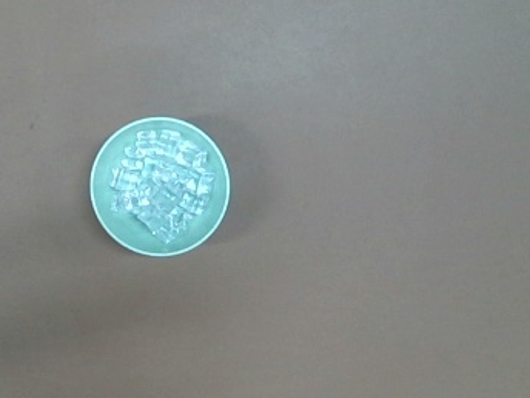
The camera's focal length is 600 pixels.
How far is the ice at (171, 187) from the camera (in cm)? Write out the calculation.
Physical size ≈ 9.5 cm
Edges: (125, 157), (205, 209)
Size in the image = √((205 − 125)² + (209 − 157)²) = 95 px
Depth = focal length × physical size / size in the image = 600 × 9.5 / 95 = 60.0 cm
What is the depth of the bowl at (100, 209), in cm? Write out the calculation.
Physical size ≈ 13.6 cm
Edges: (90, 187), (230, 187)
Size in the image = 230 − 90 = 140 px
Depth = focal length × physical size / size in the image = 600 × 13.6 / 140 = 58.3 cm
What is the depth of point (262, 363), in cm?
65.1
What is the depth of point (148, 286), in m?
0.639
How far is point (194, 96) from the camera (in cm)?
60.6
